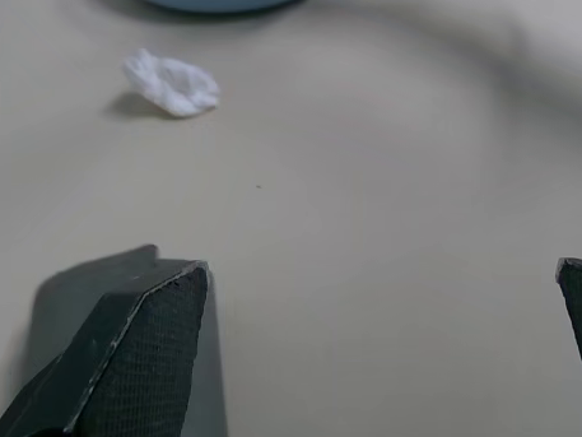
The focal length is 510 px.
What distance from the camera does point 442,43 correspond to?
34.6 centimetres

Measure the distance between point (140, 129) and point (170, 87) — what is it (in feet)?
0.095

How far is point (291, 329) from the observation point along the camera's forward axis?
196 millimetres

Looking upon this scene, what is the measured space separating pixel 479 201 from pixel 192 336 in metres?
0.182

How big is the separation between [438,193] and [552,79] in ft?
0.464

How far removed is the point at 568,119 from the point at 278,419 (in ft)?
0.781

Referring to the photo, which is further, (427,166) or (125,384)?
(427,166)

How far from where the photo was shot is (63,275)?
0.609 feet

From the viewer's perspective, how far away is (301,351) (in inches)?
7.46

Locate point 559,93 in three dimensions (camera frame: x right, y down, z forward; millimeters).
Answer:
(167, -78, 300)

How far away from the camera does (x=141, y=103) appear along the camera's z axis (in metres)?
0.312

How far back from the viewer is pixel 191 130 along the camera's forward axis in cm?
29.0

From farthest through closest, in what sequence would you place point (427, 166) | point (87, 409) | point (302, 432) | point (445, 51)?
point (445, 51) → point (427, 166) → point (302, 432) → point (87, 409)

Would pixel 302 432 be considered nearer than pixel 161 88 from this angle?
Yes

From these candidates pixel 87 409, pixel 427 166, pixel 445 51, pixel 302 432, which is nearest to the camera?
pixel 87 409

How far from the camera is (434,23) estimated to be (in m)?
0.367

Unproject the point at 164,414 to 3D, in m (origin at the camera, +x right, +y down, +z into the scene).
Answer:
(-0.019, 0.030, 0.078)

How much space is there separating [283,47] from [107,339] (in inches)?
12.31

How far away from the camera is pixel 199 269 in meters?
0.100

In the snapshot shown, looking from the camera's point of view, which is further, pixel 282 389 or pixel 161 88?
pixel 161 88

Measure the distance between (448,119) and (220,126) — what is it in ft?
0.428

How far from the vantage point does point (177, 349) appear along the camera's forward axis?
8.5 cm

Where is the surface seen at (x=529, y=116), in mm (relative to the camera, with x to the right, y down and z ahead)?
(139, -60, 284)
